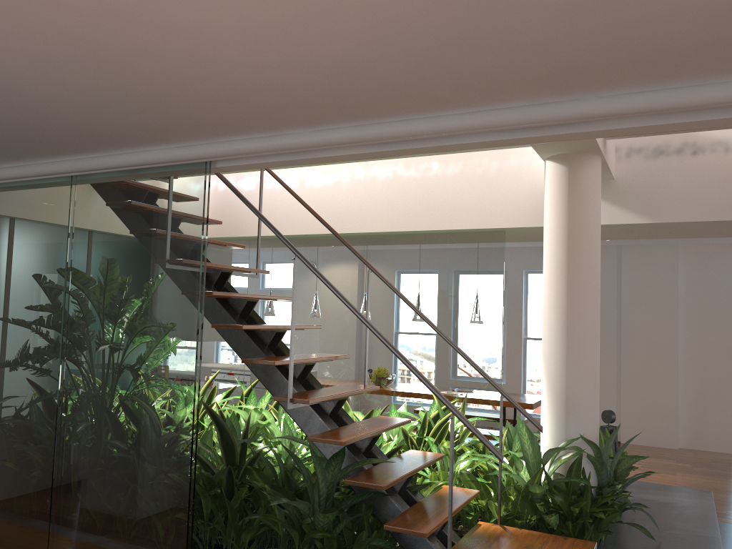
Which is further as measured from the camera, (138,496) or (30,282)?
(30,282)

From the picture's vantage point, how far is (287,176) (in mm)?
5594

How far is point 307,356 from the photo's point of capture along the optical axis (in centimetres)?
348

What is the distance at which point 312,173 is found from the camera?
18.0 feet

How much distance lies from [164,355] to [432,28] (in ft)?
6.69

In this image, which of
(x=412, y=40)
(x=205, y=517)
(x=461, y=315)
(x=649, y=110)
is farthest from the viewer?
(x=461, y=315)

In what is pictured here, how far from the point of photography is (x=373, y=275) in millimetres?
5312

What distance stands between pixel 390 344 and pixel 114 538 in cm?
168

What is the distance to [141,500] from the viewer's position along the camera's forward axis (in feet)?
9.89

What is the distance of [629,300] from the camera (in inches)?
337

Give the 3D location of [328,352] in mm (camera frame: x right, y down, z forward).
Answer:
(-323, 667, 5450)

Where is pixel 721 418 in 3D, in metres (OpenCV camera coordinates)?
(4.53, 1.84, 8.08)

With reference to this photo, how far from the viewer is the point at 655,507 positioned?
13.9ft

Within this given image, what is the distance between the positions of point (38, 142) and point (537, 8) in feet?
7.99

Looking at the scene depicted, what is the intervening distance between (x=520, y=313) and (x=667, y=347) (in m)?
1.99

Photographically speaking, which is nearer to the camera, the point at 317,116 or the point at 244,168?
the point at 317,116

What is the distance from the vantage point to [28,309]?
348 centimetres

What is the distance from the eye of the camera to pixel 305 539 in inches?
109

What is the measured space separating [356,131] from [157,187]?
116 cm

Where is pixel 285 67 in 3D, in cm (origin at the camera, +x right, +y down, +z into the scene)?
(-25, -65, 198)

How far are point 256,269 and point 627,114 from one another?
95.3 inches

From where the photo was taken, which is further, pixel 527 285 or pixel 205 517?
pixel 527 285

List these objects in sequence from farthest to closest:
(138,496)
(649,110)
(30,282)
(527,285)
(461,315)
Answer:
1. (527,285)
2. (461,315)
3. (30,282)
4. (138,496)
5. (649,110)
